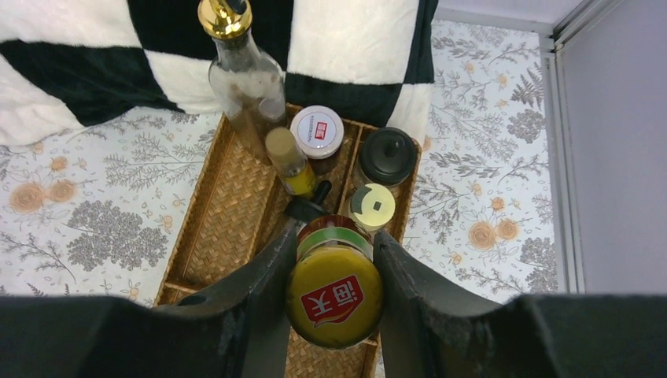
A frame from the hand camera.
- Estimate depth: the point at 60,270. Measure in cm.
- Maybe 41.7 cm.
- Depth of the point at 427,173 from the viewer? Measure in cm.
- About 49.6 cm from the camera.
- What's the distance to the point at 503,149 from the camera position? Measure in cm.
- 51.8 cm.
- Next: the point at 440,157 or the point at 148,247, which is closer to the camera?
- It's the point at 148,247.
